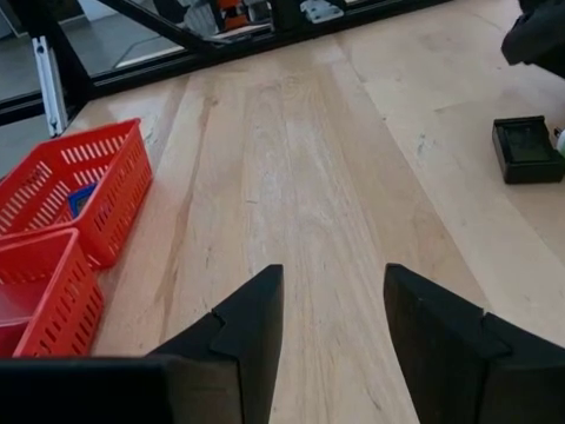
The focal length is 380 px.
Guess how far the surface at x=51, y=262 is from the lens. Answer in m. 0.255 m or so.
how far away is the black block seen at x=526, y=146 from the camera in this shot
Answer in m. Estimated at 0.263 m.
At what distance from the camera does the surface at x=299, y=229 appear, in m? The surface at x=299, y=229 sits about 0.278 m away.
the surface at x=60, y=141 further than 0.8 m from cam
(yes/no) no
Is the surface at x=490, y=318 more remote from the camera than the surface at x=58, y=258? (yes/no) no
